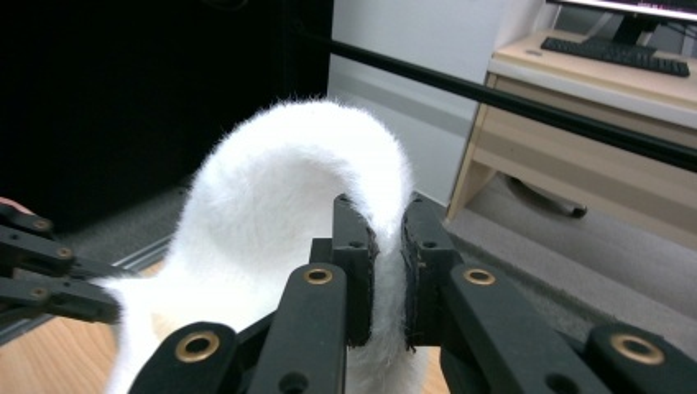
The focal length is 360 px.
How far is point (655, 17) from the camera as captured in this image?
1144mm

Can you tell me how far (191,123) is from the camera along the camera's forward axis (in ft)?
4.83

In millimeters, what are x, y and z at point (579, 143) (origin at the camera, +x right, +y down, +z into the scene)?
(739, -169, 1132)

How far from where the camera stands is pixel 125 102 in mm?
1230

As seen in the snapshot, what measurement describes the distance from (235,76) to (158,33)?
362mm

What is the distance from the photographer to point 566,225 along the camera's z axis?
1598mm

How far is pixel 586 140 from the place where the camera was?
3.660ft

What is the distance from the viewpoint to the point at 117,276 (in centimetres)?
20.7

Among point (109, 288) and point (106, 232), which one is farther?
point (106, 232)

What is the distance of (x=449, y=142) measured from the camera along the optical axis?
1.41 meters

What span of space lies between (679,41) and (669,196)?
0.89 m

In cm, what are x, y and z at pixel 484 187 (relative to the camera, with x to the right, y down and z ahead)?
(68.4, -4.3, 179.2)

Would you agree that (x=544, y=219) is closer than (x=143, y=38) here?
No

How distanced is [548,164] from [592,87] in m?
0.30

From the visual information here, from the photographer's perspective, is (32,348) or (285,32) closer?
(32,348)

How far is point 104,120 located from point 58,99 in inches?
5.67

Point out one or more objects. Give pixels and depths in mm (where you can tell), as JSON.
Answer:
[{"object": "white fabric", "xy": [280, 189]}, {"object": "wooden desk", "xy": [577, 158], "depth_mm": 1154}]

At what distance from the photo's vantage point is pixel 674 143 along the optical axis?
750mm
